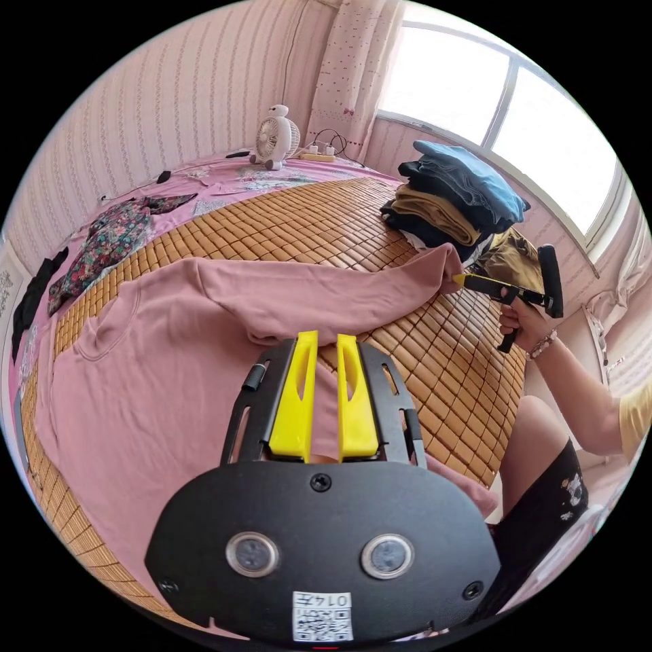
Tell me the distance from the viewpoint to the spot at pixel (350, 255). (Unit: mm) Roughly is fine. Answer in JSON. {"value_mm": 361}
Let me know the depth of the spot at pixel (300, 247). (Unit: mm) Roughly is fine. Answer in JSON. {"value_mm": 354}
which one closer to camera, the spot at pixel (278, 223) or the spot at pixel (195, 248)? Answer in JSON. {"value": "spot at pixel (195, 248)"}
